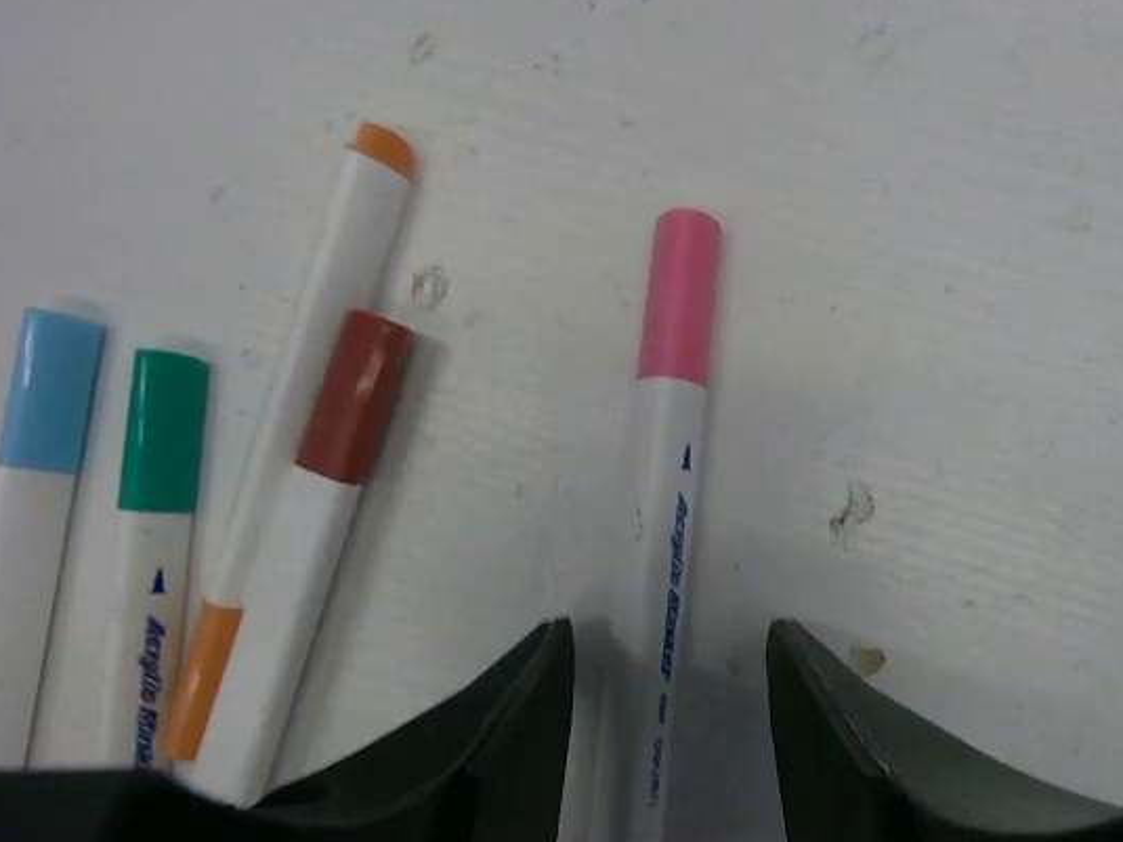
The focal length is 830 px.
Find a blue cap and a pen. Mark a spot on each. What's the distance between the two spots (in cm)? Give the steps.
Blue cap: at (59, 349), depth ≈ 15.5 cm
Pen: at (651, 570), depth ≈ 14.7 cm
Difference in the image plane ≈ 12.0 cm
Depth difference = 15.5 - 14.7 = 0.8 cm
Distance = √(difference in the image plane² + depth difference²) = √(12.0² + 0.8²) = 12.0 cm
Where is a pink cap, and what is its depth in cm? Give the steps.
Location: (685, 261)
Opposite edges: (673, 376), (689, 211)
Apparent size = √((689 - 673)² + (376 - 211)²) = 166 px
True size ≈ 3.0 cm
Distance from the camera = focal length · true size / apparent size = 830 · 3.0 / 166 = 15.0 cm
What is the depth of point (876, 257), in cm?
15.1
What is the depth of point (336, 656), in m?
0.16
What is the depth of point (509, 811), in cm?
8.8
